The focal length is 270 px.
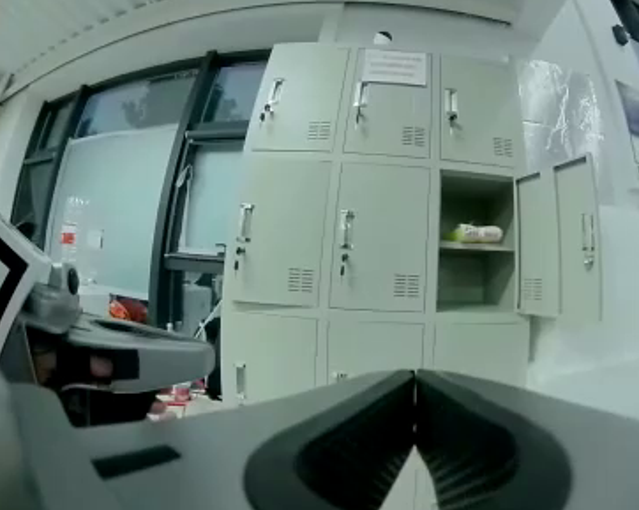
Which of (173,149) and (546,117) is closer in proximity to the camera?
(546,117)

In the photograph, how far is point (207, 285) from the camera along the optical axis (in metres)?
1.764

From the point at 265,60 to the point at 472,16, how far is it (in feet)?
4.796

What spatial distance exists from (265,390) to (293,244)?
0.425 metres

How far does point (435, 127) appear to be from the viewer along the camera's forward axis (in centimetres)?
70.1

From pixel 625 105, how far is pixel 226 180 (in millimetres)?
2739

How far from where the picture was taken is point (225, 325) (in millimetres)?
797

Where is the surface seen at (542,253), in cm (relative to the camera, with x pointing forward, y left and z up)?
(53.5, -57.9, -0.3)

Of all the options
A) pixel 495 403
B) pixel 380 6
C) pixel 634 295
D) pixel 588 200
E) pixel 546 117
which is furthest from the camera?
pixel 380 6

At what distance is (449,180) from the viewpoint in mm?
748

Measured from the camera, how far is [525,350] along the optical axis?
592 millimetres

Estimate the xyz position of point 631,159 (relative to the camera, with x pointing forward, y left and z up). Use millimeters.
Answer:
(814, -1825, 590)

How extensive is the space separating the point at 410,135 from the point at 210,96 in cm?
173.3

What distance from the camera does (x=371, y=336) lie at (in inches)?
27.61

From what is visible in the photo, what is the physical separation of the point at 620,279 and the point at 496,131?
0.638m

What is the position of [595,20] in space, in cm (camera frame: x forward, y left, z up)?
(86.9, -198.9, 194.7)

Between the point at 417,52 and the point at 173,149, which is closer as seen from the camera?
the point at 417,52

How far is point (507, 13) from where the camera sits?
99.0 cm

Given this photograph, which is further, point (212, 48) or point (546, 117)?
point (212, 48)

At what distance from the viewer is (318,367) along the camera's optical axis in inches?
28.68

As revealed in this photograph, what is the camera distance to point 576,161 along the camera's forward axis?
1.390ft

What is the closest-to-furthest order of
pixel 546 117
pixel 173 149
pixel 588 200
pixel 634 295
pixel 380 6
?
1. pixel 588 200
2. pixel 634 295
3. pixel 546 117
4. pixel 380 6
5. pixel 173 149

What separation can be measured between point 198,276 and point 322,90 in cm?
141.5
